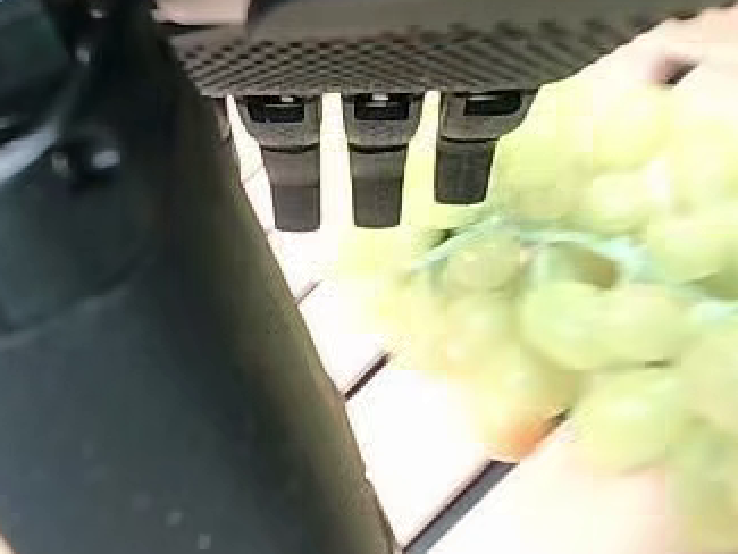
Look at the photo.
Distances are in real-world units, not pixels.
The segment joining pixel (230, 294) and pixel (682, 439) has a length of 13.7 cm.
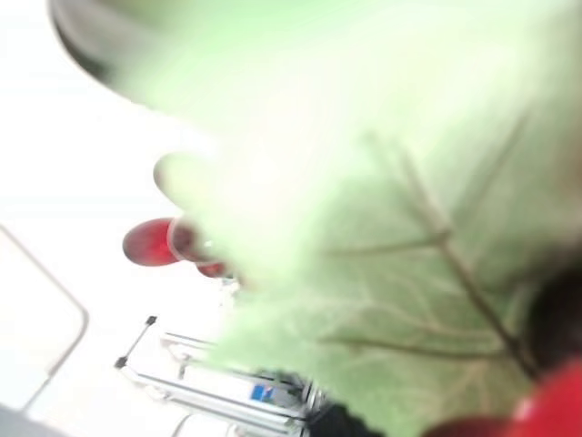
The segment joining pixel (470, 293) and pixel (278, 218) has a length of 9.7 cm.
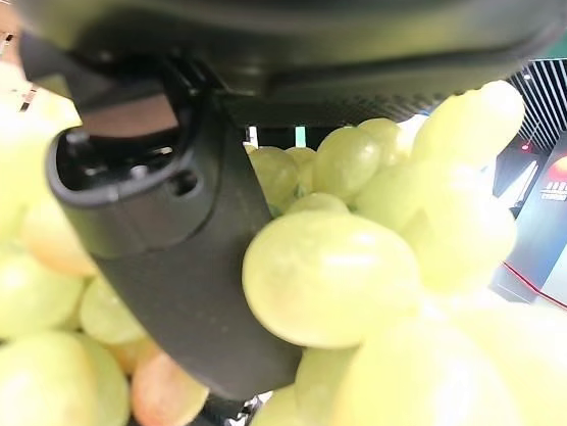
The segment joining pixel (433, 233) and pixel (234, 168) has a length of 4.5 cm.
